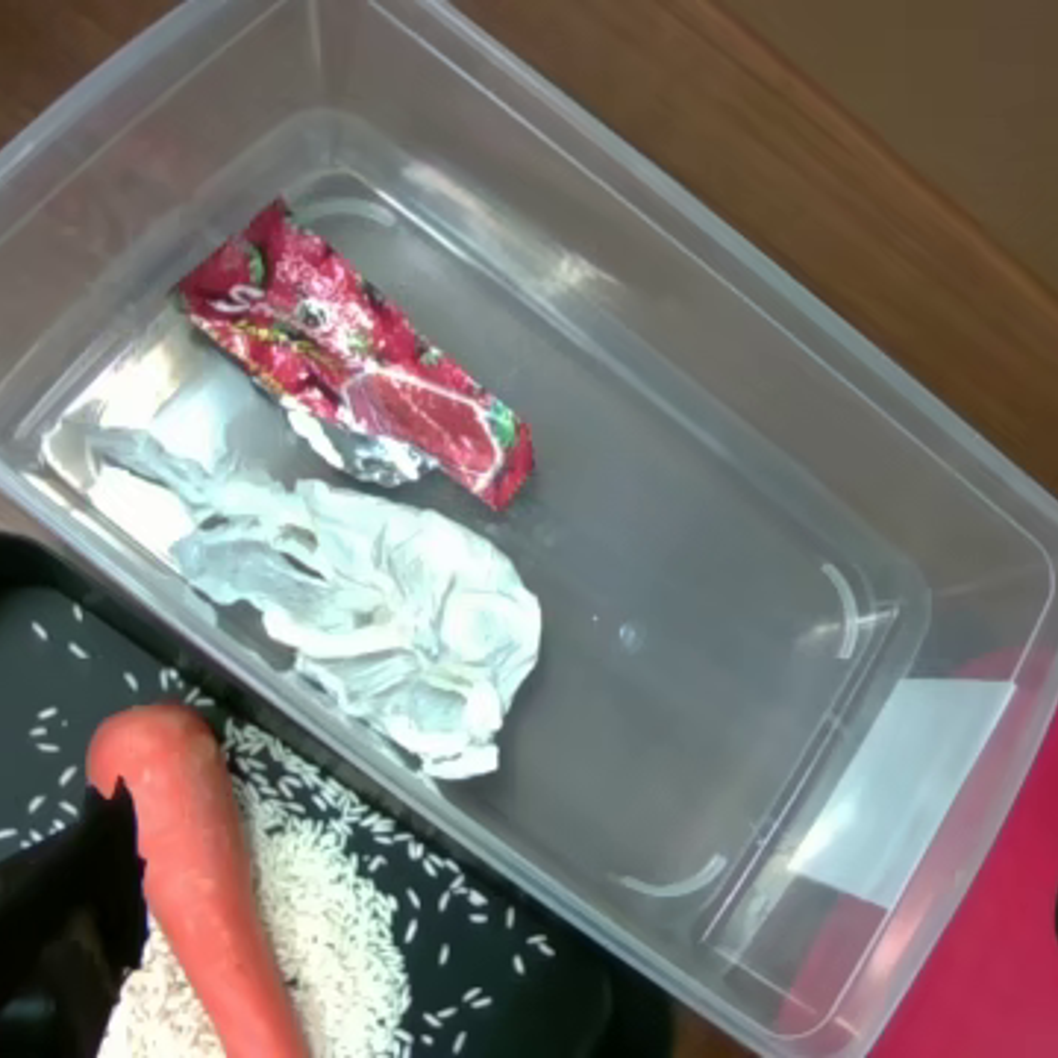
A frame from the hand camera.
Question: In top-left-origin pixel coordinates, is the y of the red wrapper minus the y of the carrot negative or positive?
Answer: Negative

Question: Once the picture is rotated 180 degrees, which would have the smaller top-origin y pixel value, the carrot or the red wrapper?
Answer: The carrot

